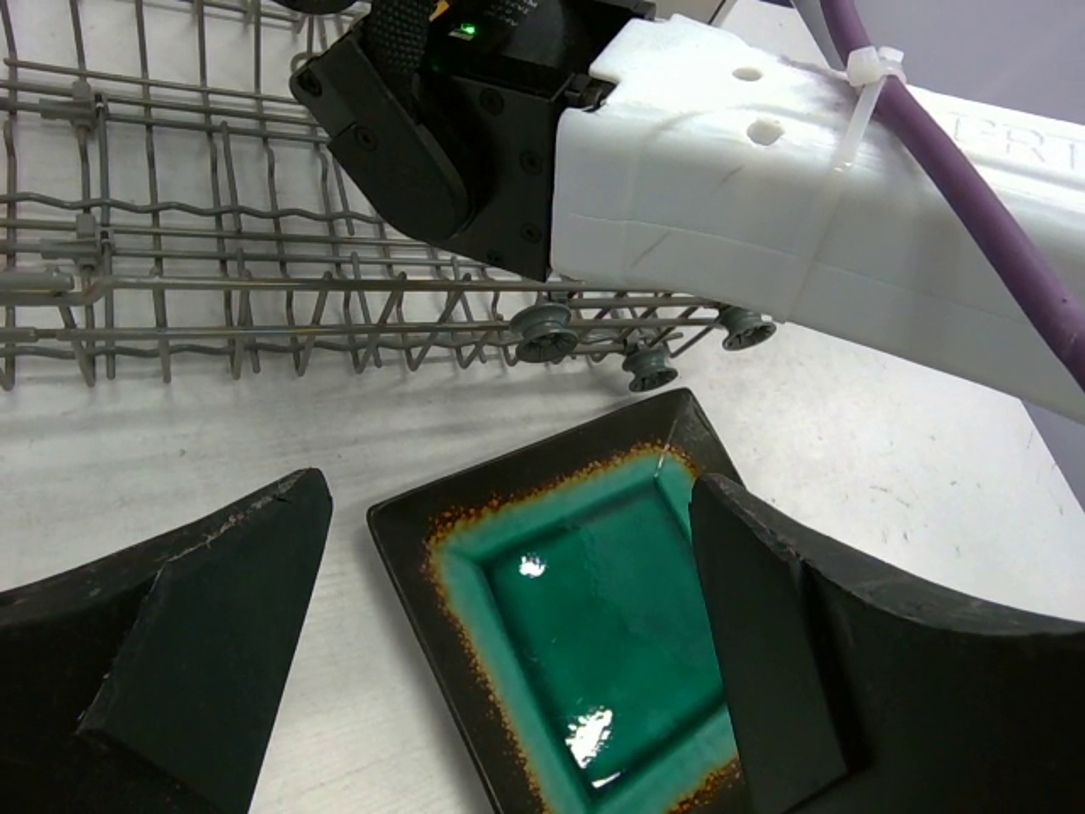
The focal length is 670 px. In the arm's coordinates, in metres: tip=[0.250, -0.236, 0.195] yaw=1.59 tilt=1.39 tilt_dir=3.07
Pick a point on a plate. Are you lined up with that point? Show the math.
Plate: pixel (539, 567)
Where the gripper would land if it went straight down: (347, 623)
Error right in the picture: about 0.089 m
Error up in the picture: about 0.031 m
Picture right, in the arm's axes = (cos(yaw), sin(yaw)) = (cos(1.59), sin(1.59)) = (-0.019, 1.000)
Picture up, in the arm's axes = (-sin(yaw), cos(yaw)) = (-1.000, -0.019)
Move = error right * picture right + error up * picture up = 0.089 * (-0.019, 1.000) + 0.031 * (-1.000, -0.019) = (-0.033, 0.088) m
New position = tip + move = (0.250, -0.236) + (-0.033, 0.088) = (0.217, -0.148) m
Distance to move = sqrt((-0.033)^2 + 0.088^2) = 0.094 m
Lined up (within 0.02 m)? 0.094 >= 0.02, so no
